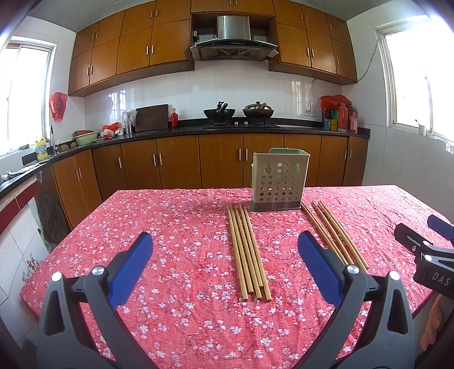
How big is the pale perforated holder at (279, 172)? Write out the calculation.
Real span ≈ 15.9 cm
Edges: (279, 210), (281, 148)
Apparent span = √((281 - 279)² + (210 - 148)²) = 62 px
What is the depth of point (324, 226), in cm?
35.1
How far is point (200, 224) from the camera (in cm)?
38.0
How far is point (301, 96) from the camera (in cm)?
190.2
